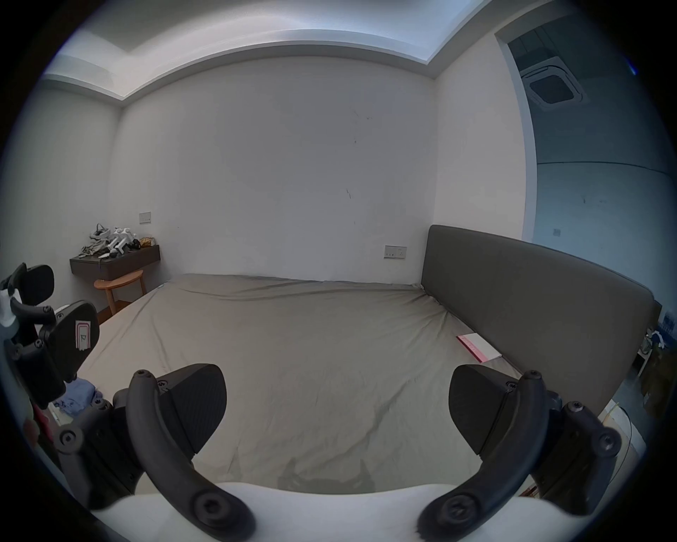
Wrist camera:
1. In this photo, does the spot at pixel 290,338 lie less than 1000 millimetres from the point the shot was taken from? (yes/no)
yes
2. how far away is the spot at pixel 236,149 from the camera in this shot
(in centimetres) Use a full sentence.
The spot at pixel 236,149 is at a depth of 116.1 centimetres.
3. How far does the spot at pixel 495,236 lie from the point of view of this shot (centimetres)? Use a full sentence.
The depth of the spot at pixel 495,236 is 77.4 centimetres.
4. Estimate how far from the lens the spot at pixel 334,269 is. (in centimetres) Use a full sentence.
The range from the camera to the spot at pixel 334,269 is 148.3 centimetres.
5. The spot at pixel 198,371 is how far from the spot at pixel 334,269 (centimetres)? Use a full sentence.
The 3D distance between the spot at pixel 334,269 and the spot at pixel 198,371 comes to 142.0 centimetres.
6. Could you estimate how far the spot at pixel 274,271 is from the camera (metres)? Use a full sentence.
From where the picture was taken, the spot at pixel 274,271 is about 1.444 metres away.
